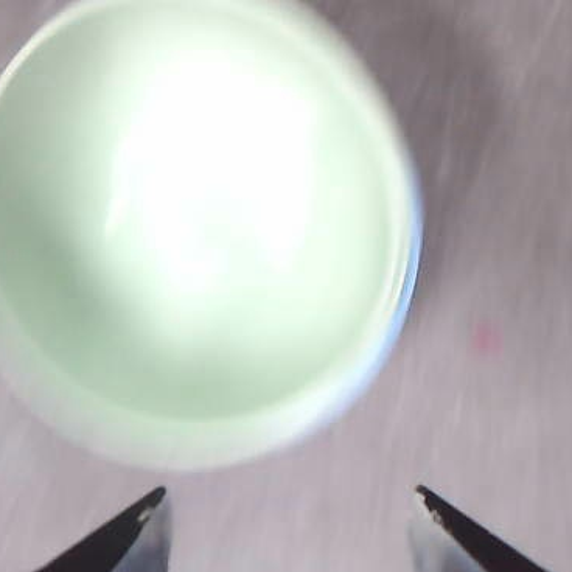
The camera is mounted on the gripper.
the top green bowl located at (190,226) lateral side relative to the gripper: left
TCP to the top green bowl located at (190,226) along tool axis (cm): 17.3
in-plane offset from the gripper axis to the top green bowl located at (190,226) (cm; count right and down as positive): (-4.1, -2.4)
